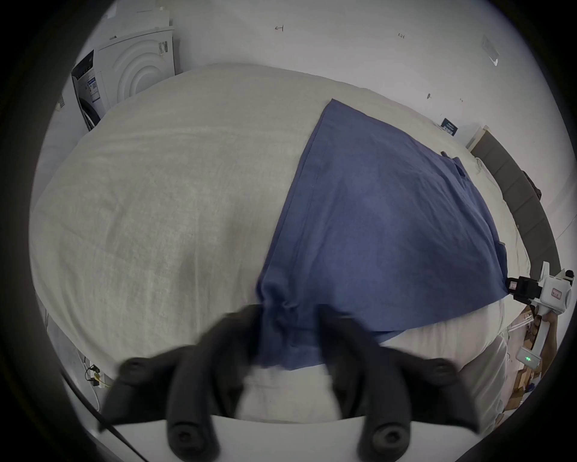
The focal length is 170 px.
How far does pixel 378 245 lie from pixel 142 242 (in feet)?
0.825

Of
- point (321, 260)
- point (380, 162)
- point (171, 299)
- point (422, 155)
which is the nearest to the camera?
point (171, 299)

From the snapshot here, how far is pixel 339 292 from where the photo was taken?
0.494 feet

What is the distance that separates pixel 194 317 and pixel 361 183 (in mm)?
239

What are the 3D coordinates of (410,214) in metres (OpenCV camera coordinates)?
(0.180, -0.026, 0.212)

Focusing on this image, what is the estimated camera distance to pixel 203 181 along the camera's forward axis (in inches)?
6.68

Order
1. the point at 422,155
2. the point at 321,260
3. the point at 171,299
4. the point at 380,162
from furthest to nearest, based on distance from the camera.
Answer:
the point at 422,155
the point at 380,162
the point at 321,260
the point at 171,299

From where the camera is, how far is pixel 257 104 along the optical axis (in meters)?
0.276

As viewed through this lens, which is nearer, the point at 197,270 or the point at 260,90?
the point at 197,270

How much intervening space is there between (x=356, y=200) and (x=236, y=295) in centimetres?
16.8

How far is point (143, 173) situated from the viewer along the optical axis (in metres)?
0.164

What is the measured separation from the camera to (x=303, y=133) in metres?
0.242

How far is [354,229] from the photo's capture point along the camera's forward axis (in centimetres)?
17.9

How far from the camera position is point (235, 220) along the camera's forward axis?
6.09 inches

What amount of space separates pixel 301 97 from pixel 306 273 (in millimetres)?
413

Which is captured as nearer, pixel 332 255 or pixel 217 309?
pixel 217 309

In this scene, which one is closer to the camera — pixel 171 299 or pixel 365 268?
pixel 171 299

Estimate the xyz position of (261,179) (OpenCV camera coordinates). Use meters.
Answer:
(-0.031, -0.058, 0.182)

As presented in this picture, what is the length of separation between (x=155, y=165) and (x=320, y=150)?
23.2 cm

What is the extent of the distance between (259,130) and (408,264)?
280 mm

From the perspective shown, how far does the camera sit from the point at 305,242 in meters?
0.160

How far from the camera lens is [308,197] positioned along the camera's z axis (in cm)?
18.2

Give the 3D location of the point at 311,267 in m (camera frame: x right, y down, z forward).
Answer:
(0.020, 0.033, 0.152)
